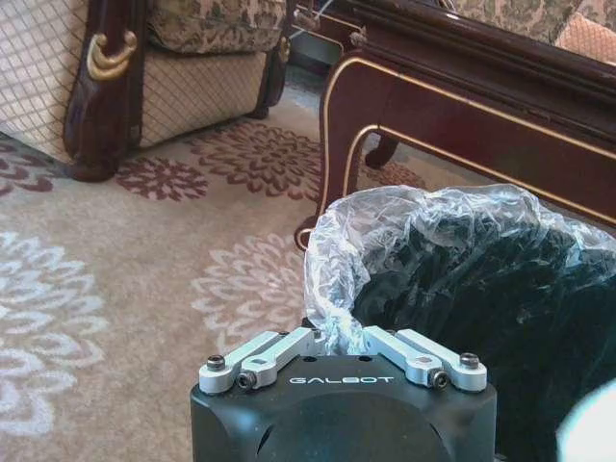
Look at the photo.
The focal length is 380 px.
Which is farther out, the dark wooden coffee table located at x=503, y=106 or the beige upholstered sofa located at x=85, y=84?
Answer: Ranking the dark wooden coffee table located at x=503, y=106 and the beige upholstered sofa located at x=85, y=84 by depth, the farther comes out as the beige upholstered sofa.
